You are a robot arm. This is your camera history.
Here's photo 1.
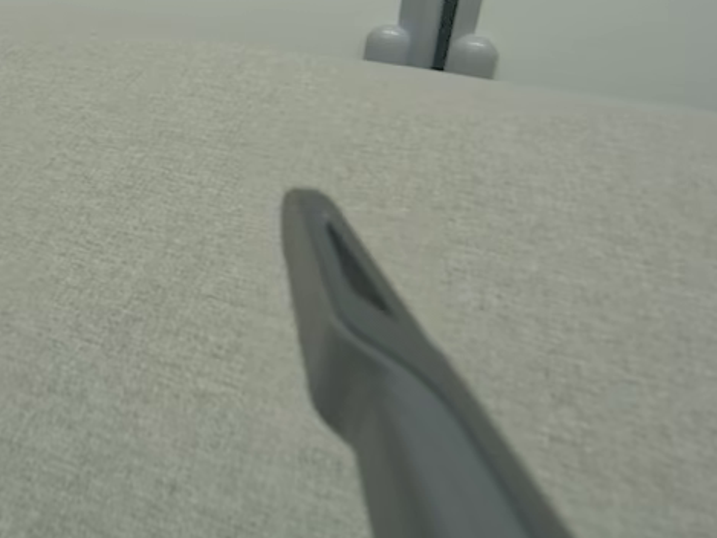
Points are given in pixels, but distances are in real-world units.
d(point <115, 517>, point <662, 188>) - 0.246 m
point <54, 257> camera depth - 0.256 m
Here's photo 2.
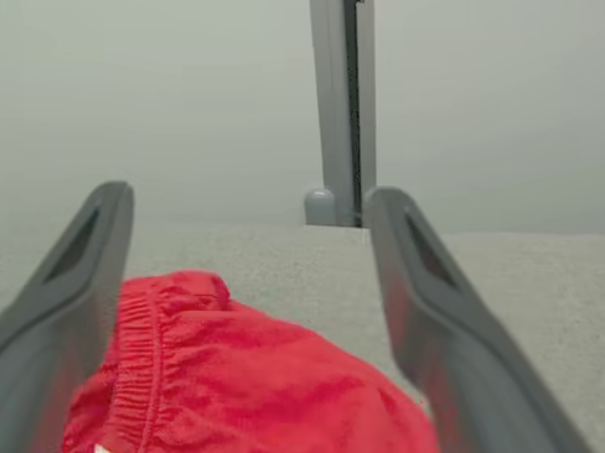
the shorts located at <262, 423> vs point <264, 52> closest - The shorts located at <262, 423>
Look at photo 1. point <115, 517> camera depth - 0.197 m
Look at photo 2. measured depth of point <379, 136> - 0.698 m
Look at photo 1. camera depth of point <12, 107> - 0.327 m
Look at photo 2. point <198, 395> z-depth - 0.240 m
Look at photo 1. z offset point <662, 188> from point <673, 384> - 0.078 m
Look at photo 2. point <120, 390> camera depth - 0.227 m
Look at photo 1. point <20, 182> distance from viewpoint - 0.283 m
